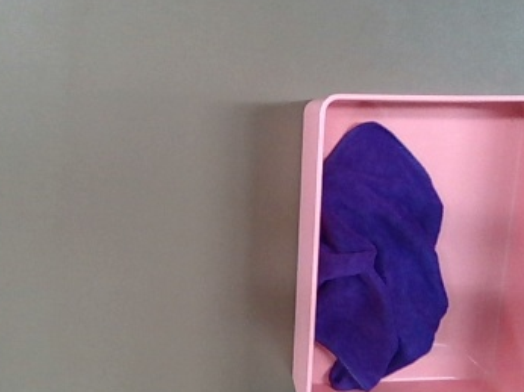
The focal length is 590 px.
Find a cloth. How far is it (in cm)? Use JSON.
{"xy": [382, 298], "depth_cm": 56.8}
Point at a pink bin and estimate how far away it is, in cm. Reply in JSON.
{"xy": [509, 162], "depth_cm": 58.5}
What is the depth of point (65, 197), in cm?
57.1
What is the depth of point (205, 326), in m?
0.611
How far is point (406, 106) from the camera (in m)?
0.566
